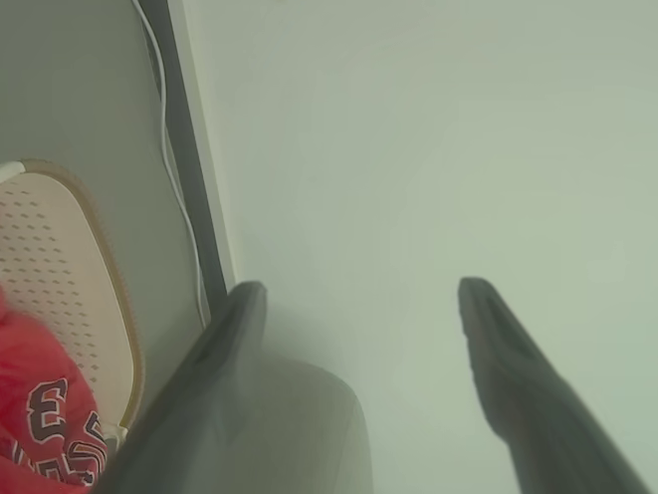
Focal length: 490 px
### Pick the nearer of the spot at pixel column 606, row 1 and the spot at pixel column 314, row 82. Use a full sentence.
Looking at the spot at pixel column 606, row 1 and the spot at pixel column 314, row 82, what sits nearer the lens is the spot at pixel column 606, row 1.

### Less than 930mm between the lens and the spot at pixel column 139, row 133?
Yes.

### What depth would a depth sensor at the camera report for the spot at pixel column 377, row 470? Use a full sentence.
From the lens, the spot at pixel column 377, row 470 is about 1076mm away.

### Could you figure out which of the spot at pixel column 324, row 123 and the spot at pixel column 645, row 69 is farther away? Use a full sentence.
Comparing how far the spot at pixel column 324, row 123 and the spot at pixel column 645, row 69 are from the camera, the farther is the spot at pixel column 324, row 123.

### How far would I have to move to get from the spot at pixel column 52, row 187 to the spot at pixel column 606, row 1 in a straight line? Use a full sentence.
Taking depth into account, the spot at pixel column 52, row 187 and the spot at pixel column 606, row 1 are 625mm apart.

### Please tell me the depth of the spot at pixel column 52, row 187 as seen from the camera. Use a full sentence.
The camera sees the spot at pixel column 52, row 187 at a depth of 412mm.

